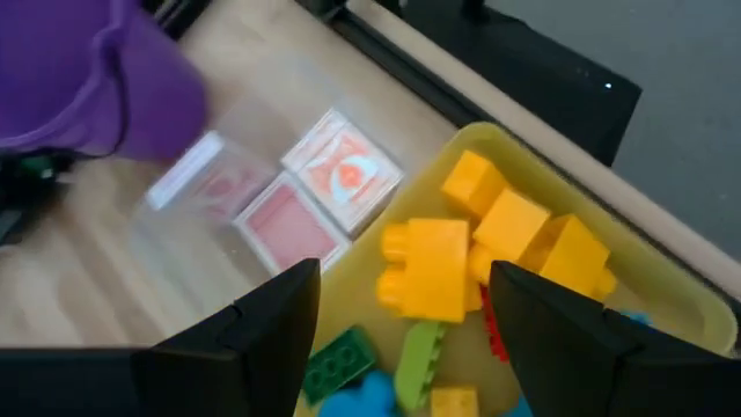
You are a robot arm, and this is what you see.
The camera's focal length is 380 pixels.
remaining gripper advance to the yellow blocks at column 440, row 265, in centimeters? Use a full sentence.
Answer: Projected onto the approach axis, the distance from the fingertips to the yellow blocks at column 440, row 265 comes to 11.3 centimeters.
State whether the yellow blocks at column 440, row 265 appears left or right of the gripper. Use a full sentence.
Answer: Relative to the gripper, the yellow blocks at column 440, row 265 is on the right.
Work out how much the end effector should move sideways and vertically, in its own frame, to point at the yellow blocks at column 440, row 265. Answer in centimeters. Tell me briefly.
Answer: Move the gripper 3.3 centimeters right and 6.0 centimeters down.
